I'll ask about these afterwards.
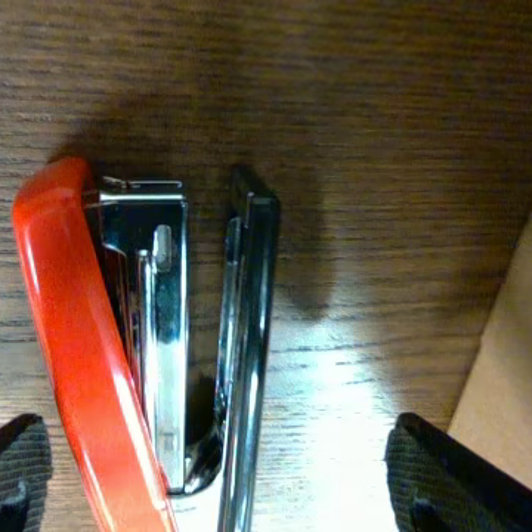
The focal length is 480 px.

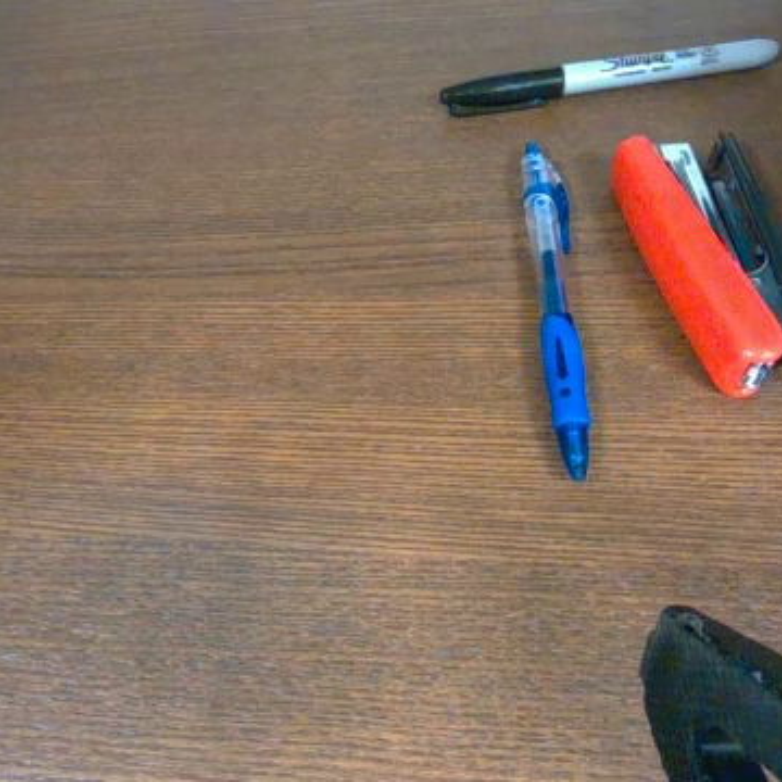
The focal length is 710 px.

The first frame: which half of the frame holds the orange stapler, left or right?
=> left
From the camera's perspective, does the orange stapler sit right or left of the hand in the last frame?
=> right
